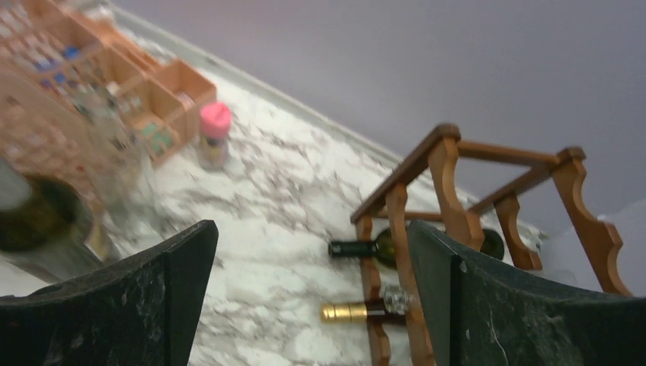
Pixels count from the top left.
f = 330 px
Input: Would the centre of the photo get closer to the wine rack @ (436, 154) if the wine rack @ (436, 154) were nudged slightly leftward?
Output: yes
Input: Which vertical line of a 3x3 composition grid lies closer to the wine rack @ (436, 154): left or right?
Output: right
